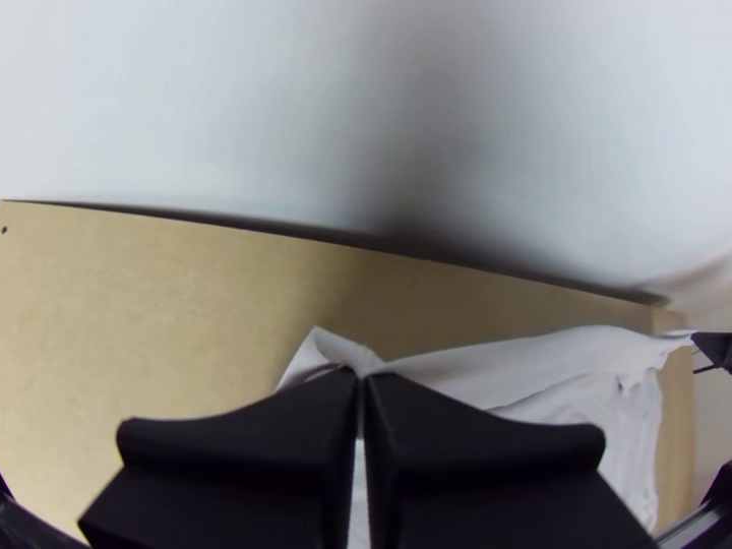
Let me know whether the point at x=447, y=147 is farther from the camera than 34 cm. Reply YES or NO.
NO.
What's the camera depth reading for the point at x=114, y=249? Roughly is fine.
20 cm.
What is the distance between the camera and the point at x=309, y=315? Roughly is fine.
25 cm.
